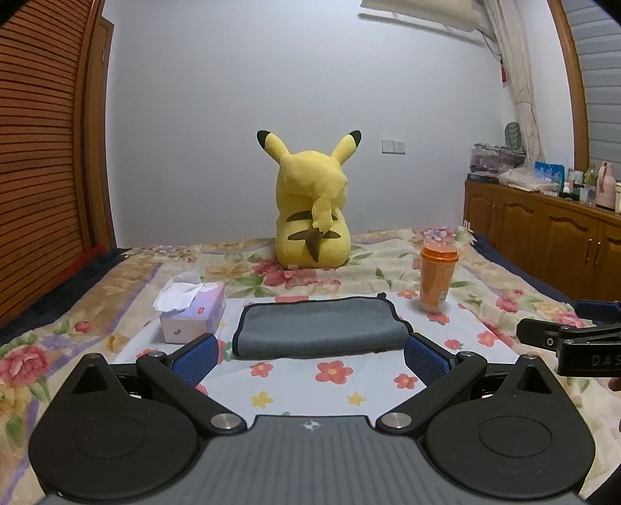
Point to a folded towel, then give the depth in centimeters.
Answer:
[319, 327], 50.3 centimeters

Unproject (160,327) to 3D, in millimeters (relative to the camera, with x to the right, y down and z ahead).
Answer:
(-305, 115, 508)

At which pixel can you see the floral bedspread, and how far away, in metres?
(116,288), 0.656 metres

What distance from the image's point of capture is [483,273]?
0.820 m

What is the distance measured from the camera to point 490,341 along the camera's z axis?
45.4 centimetres

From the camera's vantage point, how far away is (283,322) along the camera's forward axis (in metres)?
0.529

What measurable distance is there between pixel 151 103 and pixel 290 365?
192.2 centimetres

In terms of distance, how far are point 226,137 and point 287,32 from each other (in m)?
0.841

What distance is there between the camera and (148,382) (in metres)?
0.079

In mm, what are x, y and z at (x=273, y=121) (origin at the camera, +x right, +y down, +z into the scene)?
(-257, -924, 1625)

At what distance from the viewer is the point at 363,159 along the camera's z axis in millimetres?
1776

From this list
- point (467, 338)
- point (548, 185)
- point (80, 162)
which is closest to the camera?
point (467, 338)

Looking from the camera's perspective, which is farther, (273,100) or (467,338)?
(273,100)

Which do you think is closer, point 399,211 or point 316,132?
point 316,132

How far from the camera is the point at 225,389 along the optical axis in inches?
14.51

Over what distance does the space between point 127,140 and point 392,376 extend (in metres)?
2.056

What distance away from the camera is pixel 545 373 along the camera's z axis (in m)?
0.069

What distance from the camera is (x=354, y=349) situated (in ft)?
1.489

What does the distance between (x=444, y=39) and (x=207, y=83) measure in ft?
5.738
